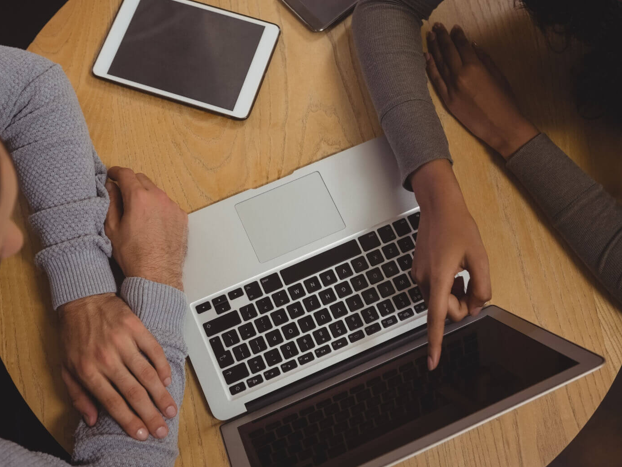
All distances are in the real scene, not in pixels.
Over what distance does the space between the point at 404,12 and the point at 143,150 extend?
18.8 inches

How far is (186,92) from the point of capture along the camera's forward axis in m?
0.75

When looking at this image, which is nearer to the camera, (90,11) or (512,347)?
(512,347)

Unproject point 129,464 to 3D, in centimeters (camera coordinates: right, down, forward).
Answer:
(-24, 30, 61)

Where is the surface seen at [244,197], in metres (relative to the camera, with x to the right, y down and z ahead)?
(-0.10, -0.06, 0.73)

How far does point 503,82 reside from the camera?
32.1 inches

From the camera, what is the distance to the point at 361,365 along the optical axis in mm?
668

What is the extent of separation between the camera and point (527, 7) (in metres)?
0.82

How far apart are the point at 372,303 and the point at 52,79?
1.93 ft

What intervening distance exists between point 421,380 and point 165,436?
35 cm

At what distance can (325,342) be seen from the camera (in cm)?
69

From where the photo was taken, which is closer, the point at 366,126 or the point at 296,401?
the point at 296,401

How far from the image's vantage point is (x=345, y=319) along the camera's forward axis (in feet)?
2.31

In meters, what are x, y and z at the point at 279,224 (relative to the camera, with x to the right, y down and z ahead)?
(-0.05, -0.01, 0.73)

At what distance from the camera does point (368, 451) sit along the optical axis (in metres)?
0.57

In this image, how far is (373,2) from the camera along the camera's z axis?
77cm

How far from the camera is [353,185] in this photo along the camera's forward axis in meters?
0.75

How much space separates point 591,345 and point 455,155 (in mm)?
347

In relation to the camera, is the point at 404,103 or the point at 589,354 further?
the point at 404,103

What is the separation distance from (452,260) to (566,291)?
0.22m

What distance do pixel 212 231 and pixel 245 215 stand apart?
0.06 m
